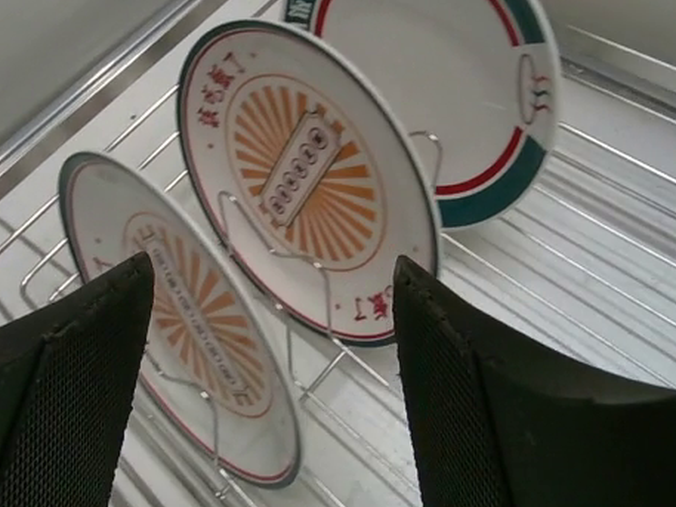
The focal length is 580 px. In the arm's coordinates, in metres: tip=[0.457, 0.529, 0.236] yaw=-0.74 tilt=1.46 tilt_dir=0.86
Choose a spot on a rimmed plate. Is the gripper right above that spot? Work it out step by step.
Rimmed plate: at (286, 130)
Spot straight below the gripper: (358, 434)
Gap right in the picture ≈ -0.017 m
Gap up in the picture ≈ 0.123 m
Picture right, in the arm's axes = (cos(yaw), sin(yaw)) = (cos(-0.74), sin(-0.74)) = (0.738, -0.674)
Picture up, in the arm's axes = (-sin(yaw), cos(yaw)) = (0.674, 0.738)
Move = gap right × picture right + gap up × picture up = -0.017 × (0.738, -0.674) + 0.123 × (0.674, 0.738) = (0.070, 0.102) m
Target = tip + move = (0.457, 0.529) + (0.070, 0.102) = (0.527, 0.631) m
Length of the move = √(0.070² + 0.102²) = 0.124 m
Lined up (within 0.02 m)? 0.124 ≥ 0.02, so no
